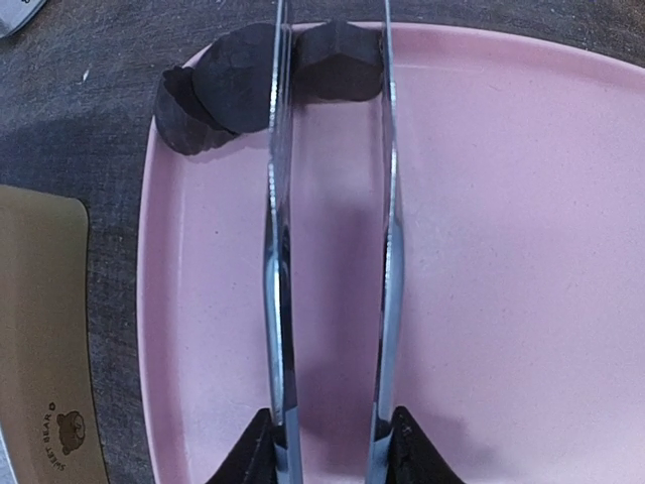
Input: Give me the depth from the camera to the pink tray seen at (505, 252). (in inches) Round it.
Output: Roughly 4 in
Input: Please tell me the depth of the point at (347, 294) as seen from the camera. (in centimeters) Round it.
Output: Roughly 10 cm
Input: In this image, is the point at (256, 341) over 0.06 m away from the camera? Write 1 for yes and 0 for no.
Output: 1
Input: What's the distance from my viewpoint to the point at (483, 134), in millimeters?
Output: Roughly 97 mm
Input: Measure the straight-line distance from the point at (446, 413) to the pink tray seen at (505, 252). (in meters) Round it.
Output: Roughly 0.05 m
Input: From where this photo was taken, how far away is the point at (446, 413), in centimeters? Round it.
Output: Roughly 9 cm
